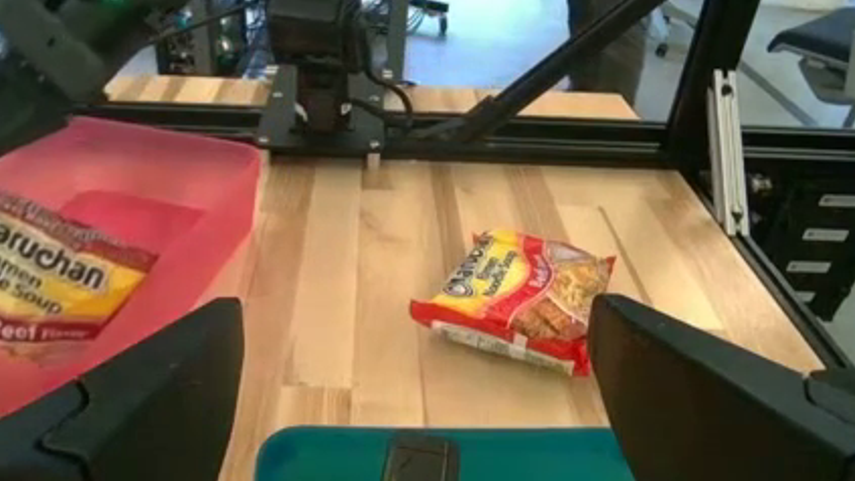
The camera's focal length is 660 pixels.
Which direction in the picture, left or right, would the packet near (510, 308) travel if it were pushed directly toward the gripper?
Left
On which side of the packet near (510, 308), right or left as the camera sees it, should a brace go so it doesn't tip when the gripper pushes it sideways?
Right
